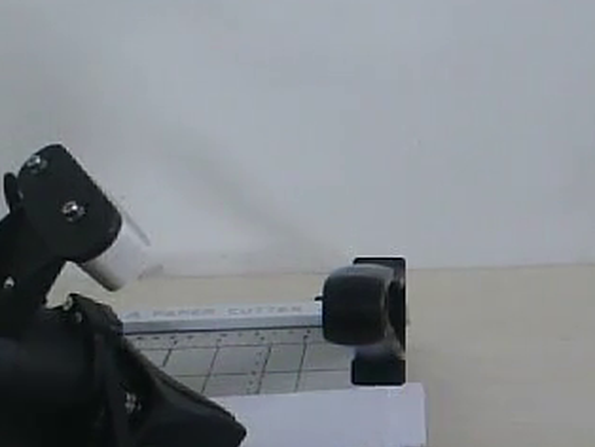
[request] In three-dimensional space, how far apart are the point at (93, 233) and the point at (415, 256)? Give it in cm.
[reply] 39.0
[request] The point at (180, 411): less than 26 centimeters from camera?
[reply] no
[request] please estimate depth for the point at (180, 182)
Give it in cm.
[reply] 69.5
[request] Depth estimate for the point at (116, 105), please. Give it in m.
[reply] 0.678
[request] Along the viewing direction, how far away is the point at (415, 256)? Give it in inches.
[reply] 27.2
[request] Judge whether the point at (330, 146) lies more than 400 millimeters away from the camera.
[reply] yes
